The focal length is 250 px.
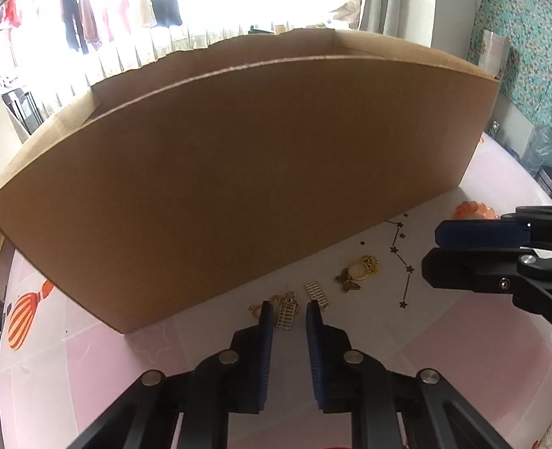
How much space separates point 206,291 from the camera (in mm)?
132

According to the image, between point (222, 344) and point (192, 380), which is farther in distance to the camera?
point (222, 344)

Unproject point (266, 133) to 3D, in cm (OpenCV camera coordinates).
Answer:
(-0.3, -3.1, 8.1)

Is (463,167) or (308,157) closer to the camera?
(308,157)

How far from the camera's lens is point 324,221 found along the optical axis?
135 millimetres

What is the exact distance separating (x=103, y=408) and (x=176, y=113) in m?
0.161

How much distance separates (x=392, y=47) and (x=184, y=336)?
30.8cm

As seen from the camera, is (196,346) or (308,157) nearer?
(308,157)

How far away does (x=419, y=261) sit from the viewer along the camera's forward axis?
14.5 cm

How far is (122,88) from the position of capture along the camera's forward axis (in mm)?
197

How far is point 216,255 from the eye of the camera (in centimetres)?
11.5

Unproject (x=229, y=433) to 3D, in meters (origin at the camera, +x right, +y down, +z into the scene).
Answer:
(-0.024, 0.099, 0.088)

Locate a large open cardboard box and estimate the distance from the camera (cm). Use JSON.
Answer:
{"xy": [237, 171], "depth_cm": 8.7}

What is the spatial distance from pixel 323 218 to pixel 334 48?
268 mm

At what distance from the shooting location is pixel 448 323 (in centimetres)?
11.3

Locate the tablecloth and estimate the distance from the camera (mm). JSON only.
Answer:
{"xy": [448, 342], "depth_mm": 106}

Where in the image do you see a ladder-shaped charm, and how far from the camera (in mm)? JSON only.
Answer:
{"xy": [287, 312], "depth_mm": 130}

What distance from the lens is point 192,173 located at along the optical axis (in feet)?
0.261

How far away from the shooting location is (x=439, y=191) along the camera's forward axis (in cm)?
18.0

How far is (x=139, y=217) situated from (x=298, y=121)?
6.5 centimetres
